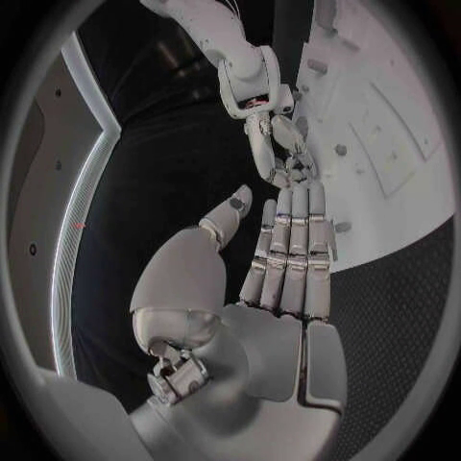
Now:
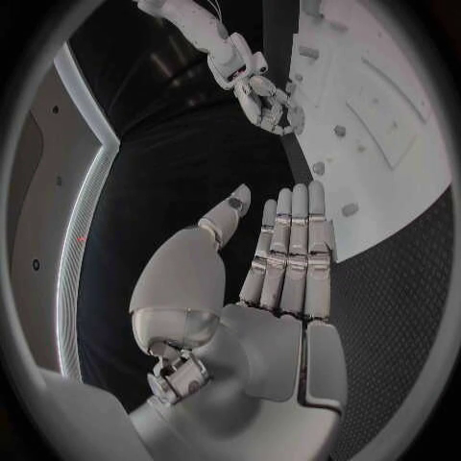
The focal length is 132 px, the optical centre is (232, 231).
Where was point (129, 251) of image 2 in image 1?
[126, 240]
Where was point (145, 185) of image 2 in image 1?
[145, 175]
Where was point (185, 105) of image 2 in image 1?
[190, 97]
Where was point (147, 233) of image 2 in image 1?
[145, 224]
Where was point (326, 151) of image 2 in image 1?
[325, 166]
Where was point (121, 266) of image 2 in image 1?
[118, 255]
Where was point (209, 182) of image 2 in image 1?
[210, 178]
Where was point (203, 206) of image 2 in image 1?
[202, 202]
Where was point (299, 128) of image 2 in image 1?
[301, 138]
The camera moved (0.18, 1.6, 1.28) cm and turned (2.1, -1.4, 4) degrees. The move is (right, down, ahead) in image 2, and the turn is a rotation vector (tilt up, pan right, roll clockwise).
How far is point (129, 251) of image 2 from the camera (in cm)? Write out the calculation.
Same point in image 1: (126, 240)
Lens distortion: too large to triangulate
Depth ≈ 62.0 cm
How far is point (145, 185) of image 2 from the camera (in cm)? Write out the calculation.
Same point in image 1: (145, 175)
Lens distortion: too large to triangulate
Depth ≈ 77.7 cm
